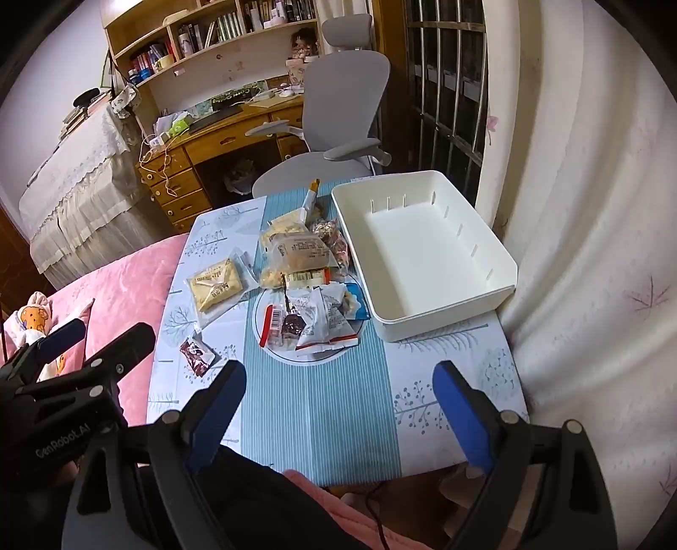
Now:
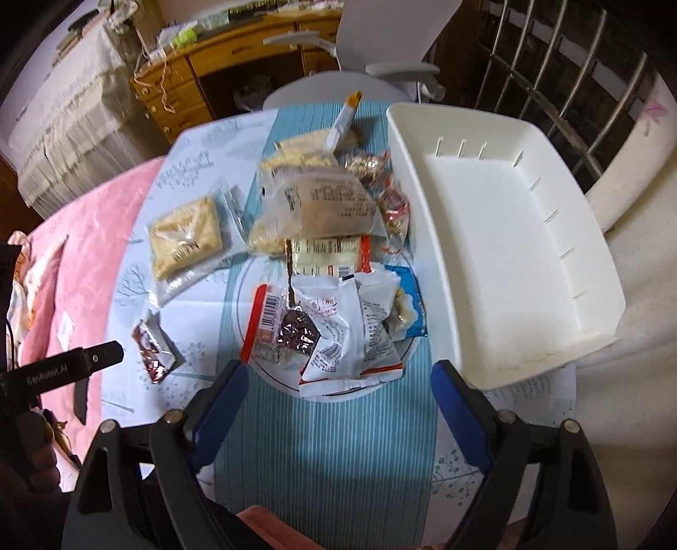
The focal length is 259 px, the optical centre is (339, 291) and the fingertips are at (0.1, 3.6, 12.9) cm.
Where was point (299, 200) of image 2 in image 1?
[286, 251]
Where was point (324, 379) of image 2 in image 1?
[309, 344]
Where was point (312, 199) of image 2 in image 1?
[292, 250]
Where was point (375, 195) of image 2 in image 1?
[331, 245]
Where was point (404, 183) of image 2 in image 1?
[344, 235]
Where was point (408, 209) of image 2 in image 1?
[348, 249]
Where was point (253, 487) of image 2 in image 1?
[270, 434]
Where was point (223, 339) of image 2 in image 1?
[247, 340]
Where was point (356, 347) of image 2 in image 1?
[321, 316]
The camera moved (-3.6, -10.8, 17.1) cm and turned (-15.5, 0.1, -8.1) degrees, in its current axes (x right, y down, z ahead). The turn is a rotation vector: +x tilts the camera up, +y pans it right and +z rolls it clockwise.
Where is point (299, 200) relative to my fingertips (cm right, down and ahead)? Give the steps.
Match in image 1: (286, 251)
Lens distortion: too large to triangulate
Depth ≈ 21.2 cm
Right of the camera ≈ -3.4 cm
Down from the camera ≈ -7.9 cm
From the fingertips = (right, down, depth) − fingertips = (-3.4, -7.9, 21.2) − (0.1, 3.6, 12.9) = (-3.5, -11.5, 8.3) cm
Between the fingers? no
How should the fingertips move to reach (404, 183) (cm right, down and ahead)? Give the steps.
Match in image 1: (344, 235)
Lens distortion: too large to triangulate
Depth ≈ 24.3 cm
Right of the camera ≈ 6.7 cm
Down from the camera ≈ -11.0 cm
From the fingertips = (right, down, depth) − fingertips = (6.7, -11.0, 24.3) − (0.1, 3.6, 12.9) = (6.6, -14.6, 11.4) cm
Between the fingers? no
